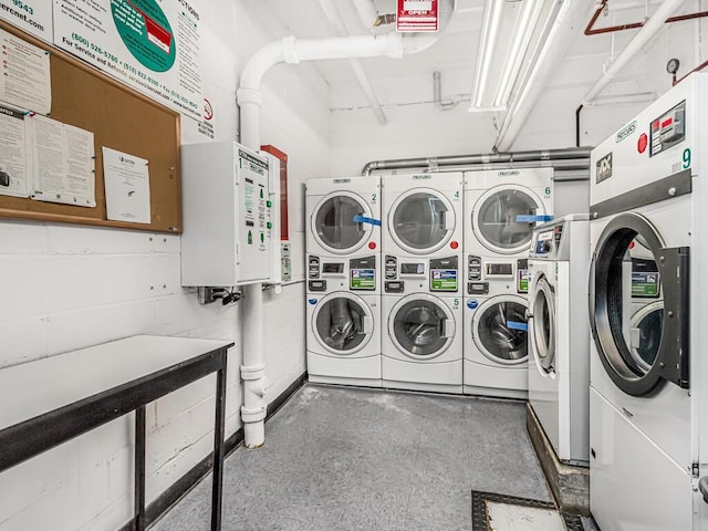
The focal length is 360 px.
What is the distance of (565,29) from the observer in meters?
1.69

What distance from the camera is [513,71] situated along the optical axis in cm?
213

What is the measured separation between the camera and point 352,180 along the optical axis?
3221mm

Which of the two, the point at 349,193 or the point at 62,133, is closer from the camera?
the point at 62,133

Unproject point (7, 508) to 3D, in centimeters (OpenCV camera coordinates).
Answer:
(-103, 72, 108)

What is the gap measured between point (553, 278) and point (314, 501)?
164 centimetres

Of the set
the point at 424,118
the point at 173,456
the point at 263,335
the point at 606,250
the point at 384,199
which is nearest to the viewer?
the point at 606,250

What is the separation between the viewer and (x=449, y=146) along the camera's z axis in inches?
156

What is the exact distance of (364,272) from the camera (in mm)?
3219

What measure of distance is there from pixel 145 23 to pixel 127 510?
2.07 m

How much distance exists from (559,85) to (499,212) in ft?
5.73

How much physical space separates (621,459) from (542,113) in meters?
3.48

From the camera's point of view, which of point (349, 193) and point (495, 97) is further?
point (349, 193)

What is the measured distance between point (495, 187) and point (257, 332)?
7.13 ft

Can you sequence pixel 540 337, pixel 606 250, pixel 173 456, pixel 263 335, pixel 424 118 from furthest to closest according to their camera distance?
1. pixel 424 118
2. pixel 263 335
3. pixel 540 337
4. pixel 173 456
5. pixel 606 250

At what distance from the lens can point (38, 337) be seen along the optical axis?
1171 mm

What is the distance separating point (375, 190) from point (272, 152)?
1.01m

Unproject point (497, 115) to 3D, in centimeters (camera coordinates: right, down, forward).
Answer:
(142, -149, 360)

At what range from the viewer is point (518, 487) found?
189 cm

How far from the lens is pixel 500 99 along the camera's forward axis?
2549mm

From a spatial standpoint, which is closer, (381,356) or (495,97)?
(495,97)

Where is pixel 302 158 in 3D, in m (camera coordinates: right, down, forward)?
(-0.48, -1.00, 3.38)

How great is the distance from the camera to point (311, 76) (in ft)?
11.8
